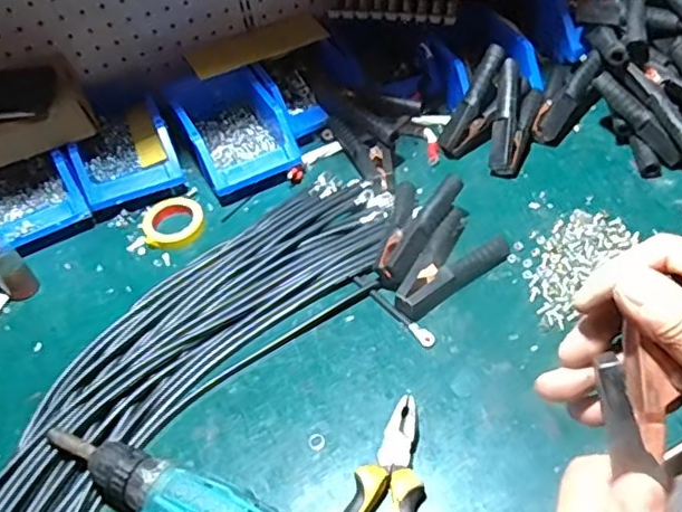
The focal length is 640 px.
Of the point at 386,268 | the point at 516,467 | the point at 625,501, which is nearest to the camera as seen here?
the point at 625,501

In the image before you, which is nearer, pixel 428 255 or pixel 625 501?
pixel 625 501

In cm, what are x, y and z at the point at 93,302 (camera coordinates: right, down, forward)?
(-27.4, 5.1, 72.5)

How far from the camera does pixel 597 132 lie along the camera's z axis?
2.670 ft

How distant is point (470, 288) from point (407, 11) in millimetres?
410

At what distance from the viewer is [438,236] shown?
2.254 ft

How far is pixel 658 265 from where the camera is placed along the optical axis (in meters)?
0.28

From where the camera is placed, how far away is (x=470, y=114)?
0.78 meters

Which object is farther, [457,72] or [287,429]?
[457,72]

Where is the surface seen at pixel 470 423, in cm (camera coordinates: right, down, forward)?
(11.8, 15.1, 57.0)

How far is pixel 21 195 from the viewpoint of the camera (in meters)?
0.80

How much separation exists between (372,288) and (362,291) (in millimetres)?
11

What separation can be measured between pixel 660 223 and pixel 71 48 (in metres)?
0.75

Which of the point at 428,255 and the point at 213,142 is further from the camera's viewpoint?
the point at 213,142

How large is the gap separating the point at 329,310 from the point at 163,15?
46.6 centimetres

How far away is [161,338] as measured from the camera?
67.0 cm

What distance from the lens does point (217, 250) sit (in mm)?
737

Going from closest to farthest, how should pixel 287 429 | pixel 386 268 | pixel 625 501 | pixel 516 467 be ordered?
pixel 625 501 → pixel 516 467 → pixel 287 429 → pixel 386 268

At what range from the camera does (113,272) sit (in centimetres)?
74.6

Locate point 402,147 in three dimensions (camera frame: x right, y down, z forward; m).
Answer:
(0.081, -0.144, 0.836)

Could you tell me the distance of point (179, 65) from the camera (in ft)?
2.94

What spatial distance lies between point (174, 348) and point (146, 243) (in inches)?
6.23

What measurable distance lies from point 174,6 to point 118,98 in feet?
0.48
